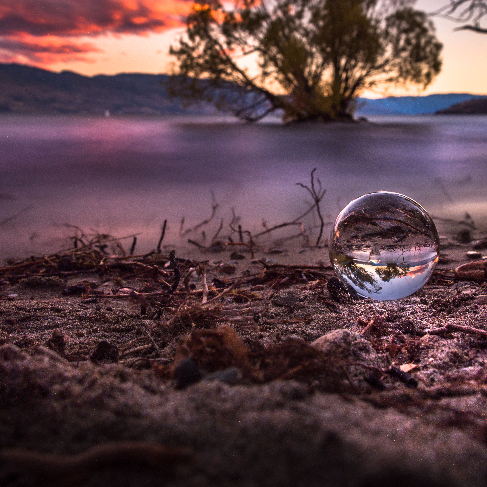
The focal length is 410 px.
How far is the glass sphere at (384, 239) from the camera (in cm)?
28.6
